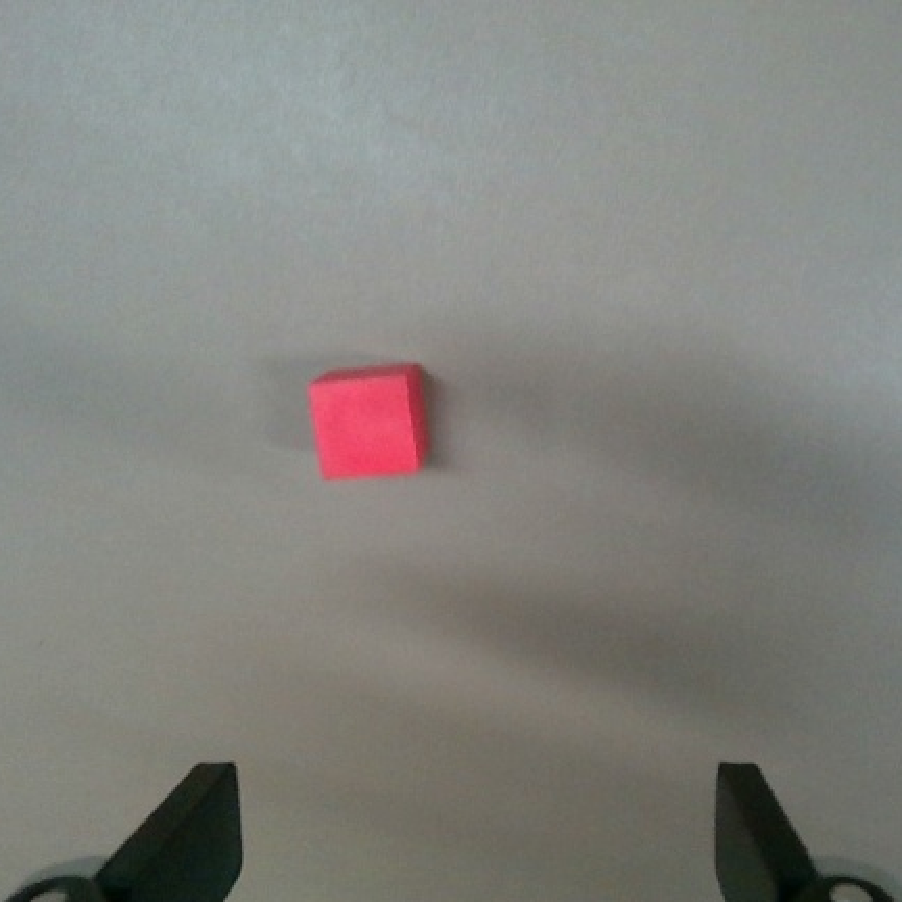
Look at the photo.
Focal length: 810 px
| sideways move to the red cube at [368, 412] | 4.6 centimetres to the left. |
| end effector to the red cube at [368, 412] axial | 12.4 centimetres. |
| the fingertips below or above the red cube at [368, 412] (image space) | Below. |
